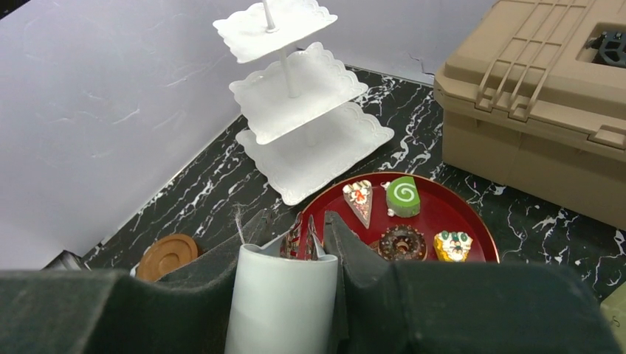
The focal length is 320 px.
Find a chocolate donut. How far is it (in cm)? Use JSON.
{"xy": [401, 243], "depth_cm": 46.0}
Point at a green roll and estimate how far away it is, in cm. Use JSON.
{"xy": [403, 195], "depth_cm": 49.9}
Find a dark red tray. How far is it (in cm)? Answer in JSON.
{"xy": [446, 214], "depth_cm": 49.9}
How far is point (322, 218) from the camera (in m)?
0.544
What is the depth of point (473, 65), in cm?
38.3
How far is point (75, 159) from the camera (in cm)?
58.6
